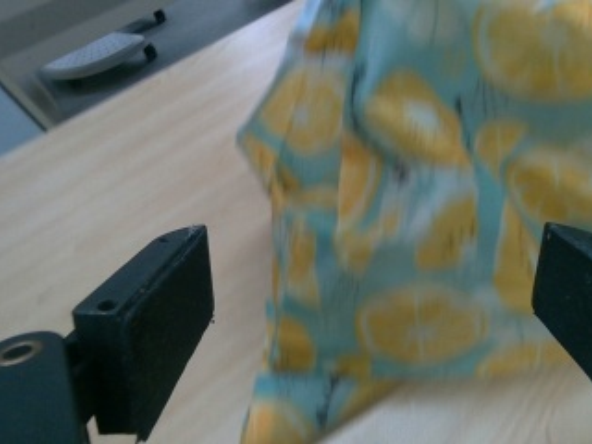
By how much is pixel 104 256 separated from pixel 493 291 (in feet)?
0.864

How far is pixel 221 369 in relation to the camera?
0.230 m

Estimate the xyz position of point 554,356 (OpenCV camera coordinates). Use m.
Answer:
(0.125, 0.065, 0.184)

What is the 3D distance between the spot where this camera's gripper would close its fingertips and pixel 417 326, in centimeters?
9.9

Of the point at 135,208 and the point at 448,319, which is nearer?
the point at 448,319

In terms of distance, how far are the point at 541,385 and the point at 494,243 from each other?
0.238 ft

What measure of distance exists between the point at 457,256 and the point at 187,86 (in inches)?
13.47

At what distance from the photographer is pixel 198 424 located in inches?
8.46

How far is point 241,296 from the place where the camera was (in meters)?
0.255

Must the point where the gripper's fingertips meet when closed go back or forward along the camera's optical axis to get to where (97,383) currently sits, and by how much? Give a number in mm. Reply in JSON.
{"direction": "back", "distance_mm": 46}

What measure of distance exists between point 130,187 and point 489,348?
294mm

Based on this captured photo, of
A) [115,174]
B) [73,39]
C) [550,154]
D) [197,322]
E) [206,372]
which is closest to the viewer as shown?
[197,322]

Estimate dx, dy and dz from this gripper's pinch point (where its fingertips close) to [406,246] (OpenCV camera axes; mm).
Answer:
(32, 4, 70)

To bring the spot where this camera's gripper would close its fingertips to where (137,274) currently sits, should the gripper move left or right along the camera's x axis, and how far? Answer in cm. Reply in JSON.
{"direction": "left", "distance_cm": 4.8}

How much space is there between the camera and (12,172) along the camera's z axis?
402mm

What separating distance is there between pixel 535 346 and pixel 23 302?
0.329 metres

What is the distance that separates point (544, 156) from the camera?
179 mm

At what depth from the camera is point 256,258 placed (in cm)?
27.0

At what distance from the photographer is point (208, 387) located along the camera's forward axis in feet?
0.741

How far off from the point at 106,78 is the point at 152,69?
0.203 meters

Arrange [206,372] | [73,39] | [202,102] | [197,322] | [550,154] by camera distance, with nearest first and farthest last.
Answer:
[197,322] → [550,154] → [206,372] → [202,102] → [73,39]

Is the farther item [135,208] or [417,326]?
[135,208]

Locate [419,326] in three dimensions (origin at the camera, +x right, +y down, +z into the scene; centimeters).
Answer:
(6.0, 5.1, 19.2)

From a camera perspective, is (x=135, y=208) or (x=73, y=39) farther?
(x=73, y=39)

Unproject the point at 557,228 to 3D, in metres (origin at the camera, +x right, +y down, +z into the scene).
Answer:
(0.058, 0.001, 0.084)

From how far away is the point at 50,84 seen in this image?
1.751 meters

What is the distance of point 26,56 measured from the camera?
48.93 inches
